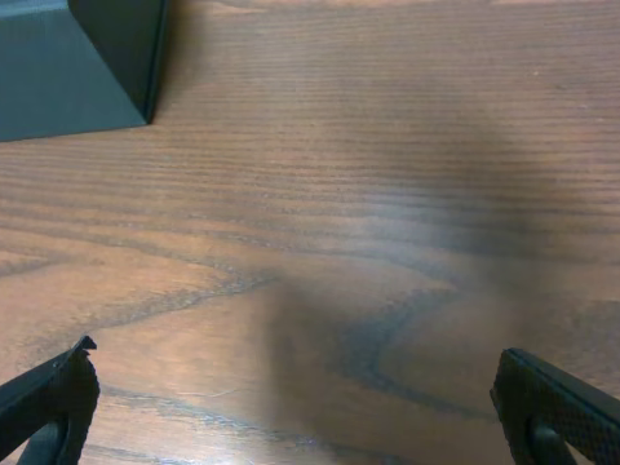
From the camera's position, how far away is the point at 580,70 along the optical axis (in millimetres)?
224

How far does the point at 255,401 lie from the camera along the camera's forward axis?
169 millimetres

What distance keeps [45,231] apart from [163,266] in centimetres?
7.2

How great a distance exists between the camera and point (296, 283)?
188mm

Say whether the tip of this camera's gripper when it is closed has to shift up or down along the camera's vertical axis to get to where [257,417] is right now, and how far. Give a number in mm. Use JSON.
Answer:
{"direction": "down", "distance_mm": 39}

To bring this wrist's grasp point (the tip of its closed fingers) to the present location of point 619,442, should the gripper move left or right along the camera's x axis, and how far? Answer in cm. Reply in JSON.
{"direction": "right", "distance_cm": 4.9}

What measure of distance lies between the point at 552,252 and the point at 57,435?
0.620ft

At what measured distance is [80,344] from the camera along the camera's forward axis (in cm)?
18.2

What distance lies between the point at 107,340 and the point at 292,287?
8.6 cm

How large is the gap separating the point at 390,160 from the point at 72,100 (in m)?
0.17

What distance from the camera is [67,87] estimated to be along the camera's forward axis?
20.6 centimetres

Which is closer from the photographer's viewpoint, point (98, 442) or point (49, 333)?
point (98, 442)

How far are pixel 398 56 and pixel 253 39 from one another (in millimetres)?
89

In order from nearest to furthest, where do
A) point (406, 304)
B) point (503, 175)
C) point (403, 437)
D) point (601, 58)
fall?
point (403, 437)
point (406, 304)
point (503, 175)
point (601, 58)

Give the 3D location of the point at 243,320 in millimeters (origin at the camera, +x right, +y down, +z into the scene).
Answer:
(-29, 39, 183)

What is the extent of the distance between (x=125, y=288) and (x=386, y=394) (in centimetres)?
12.6

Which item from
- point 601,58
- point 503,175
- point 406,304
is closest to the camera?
point 406,304

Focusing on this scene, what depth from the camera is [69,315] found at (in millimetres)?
191

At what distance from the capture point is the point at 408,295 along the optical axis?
0.18 m

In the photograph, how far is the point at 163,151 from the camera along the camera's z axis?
0.745 feet

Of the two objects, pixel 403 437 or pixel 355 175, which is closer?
pixel 403 437

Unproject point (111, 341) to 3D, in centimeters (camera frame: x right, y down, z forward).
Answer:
(-8.9, 4.9, 18.3)

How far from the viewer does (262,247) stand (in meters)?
0.20

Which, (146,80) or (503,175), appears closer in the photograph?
(503,175)

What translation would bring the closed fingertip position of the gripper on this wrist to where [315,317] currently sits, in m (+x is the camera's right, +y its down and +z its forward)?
(0.007, 0.002, 0.086)

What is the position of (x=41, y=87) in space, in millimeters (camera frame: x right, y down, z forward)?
(-136, -74, 205)

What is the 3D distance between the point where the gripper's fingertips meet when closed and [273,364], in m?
0.08
